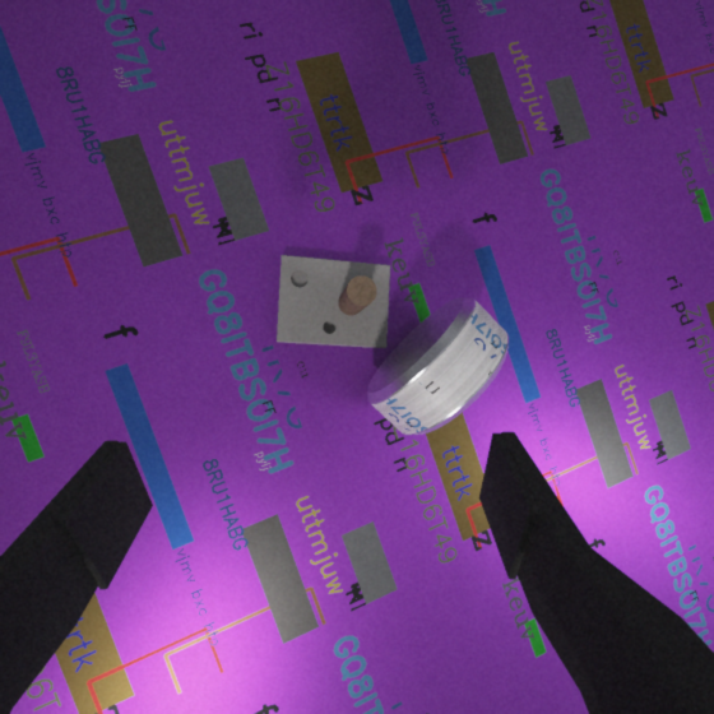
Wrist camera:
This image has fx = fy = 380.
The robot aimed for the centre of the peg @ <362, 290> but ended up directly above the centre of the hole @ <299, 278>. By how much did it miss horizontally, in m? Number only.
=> 0.037
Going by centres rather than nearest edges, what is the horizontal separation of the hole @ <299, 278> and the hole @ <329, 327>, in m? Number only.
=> 0.037
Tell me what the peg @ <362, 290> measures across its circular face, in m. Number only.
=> 0.017
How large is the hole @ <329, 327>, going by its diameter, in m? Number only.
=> 0.009
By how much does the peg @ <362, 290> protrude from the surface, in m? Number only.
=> 0.041
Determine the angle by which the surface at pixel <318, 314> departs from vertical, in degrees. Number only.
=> 90
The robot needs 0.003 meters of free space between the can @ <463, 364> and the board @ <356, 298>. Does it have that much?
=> Yep
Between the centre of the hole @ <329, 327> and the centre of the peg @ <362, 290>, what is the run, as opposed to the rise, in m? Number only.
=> 0.022
